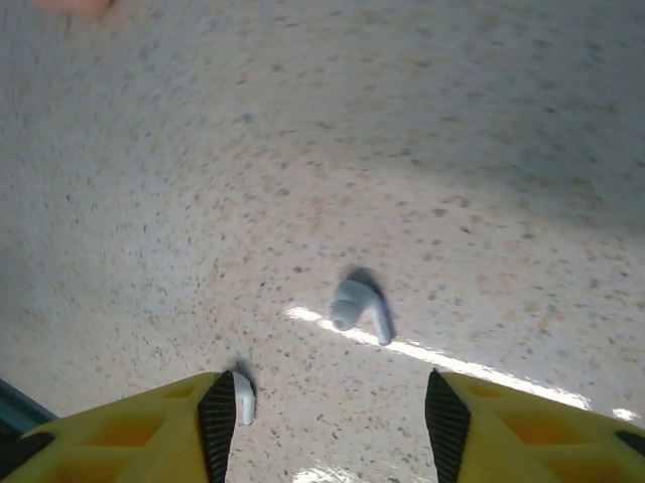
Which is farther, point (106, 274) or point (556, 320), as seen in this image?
point (106, 274)

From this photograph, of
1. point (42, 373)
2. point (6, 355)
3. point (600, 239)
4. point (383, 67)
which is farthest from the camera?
point (6, 355)

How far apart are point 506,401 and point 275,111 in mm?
146

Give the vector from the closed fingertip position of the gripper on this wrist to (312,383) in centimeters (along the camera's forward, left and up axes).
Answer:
(10.3, 0.7, -3.4)

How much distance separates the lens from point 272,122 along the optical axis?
176 millimetres

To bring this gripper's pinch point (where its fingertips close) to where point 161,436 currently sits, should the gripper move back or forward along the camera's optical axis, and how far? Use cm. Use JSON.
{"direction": "back", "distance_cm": 3.0}

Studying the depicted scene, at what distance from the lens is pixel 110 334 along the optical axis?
26.7 centimetres

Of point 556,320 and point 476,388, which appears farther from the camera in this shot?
point 556,320

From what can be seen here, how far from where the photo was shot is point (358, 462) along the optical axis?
7.61 inches

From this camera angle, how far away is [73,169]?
0.249 metres

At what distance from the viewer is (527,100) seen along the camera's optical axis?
0.429ft

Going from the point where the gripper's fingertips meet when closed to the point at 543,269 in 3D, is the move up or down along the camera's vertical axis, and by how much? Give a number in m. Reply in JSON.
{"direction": "up", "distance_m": 0.026}

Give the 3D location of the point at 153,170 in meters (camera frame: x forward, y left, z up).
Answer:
(0.217, 0.094, 0.041)

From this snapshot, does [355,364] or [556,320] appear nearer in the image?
[556,320]

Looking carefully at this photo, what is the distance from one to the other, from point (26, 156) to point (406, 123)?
26.6cm

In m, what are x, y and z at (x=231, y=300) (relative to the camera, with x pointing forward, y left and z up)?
(0.210, 0.049, -0.029)

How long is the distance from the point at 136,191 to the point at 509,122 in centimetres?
19.5

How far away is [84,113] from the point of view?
234 millimetres

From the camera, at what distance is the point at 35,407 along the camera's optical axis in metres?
0.342

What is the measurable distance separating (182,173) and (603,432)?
19.9 cm

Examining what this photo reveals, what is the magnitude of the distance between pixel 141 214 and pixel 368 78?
152 mm

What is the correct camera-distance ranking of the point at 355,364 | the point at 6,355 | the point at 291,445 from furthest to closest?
the point at 6,355 → the point at 291,445 → the point at 355,364

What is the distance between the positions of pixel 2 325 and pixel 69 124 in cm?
21.2

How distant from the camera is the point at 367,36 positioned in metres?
0.150

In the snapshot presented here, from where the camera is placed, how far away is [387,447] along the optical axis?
0.184 m

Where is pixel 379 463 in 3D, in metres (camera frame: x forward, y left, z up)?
(0.188, -0.027, -0.105)

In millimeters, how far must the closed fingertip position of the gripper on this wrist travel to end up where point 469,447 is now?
35
